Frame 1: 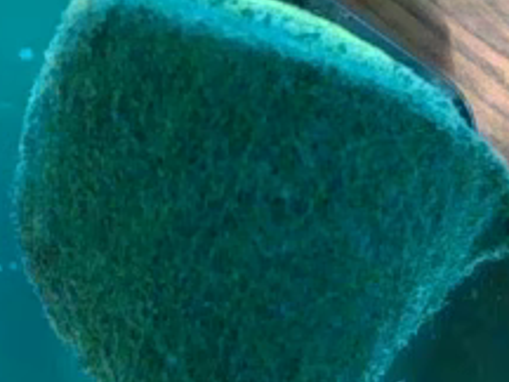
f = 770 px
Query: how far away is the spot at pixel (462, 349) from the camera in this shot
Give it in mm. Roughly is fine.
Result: 311
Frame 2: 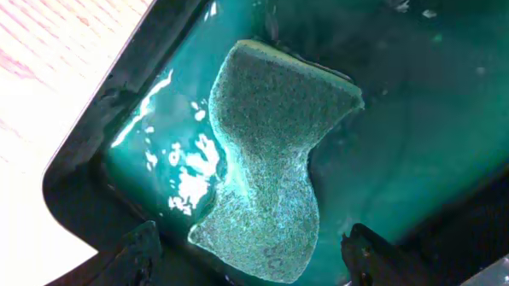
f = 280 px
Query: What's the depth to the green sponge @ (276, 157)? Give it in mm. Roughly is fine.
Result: 137
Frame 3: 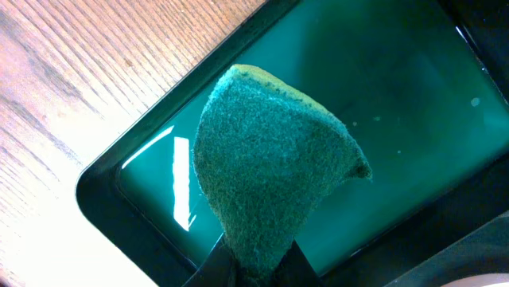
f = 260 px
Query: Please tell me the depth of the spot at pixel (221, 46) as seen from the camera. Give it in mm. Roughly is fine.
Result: 165
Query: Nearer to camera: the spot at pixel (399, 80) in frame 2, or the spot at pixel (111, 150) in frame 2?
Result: spot at pixel (399, 80) in frame 2
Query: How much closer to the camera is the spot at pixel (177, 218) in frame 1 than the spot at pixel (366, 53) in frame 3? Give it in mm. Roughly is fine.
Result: 114
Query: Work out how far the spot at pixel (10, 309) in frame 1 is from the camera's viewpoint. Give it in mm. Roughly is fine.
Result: 265
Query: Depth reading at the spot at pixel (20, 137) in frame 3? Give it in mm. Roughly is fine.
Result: 203
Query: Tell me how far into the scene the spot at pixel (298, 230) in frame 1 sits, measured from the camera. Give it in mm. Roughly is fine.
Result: 64
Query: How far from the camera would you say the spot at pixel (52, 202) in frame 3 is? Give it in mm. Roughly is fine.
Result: 216
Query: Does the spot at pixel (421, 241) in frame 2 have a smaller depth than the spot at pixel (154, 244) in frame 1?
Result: no
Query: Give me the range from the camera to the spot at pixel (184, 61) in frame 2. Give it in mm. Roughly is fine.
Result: 150
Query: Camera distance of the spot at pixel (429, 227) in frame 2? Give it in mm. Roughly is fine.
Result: 170
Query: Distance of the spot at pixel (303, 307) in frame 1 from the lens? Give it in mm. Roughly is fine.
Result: 65
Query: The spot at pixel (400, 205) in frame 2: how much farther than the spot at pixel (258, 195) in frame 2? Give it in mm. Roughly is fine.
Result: 23
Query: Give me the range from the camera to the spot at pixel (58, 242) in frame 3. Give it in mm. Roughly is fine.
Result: 224
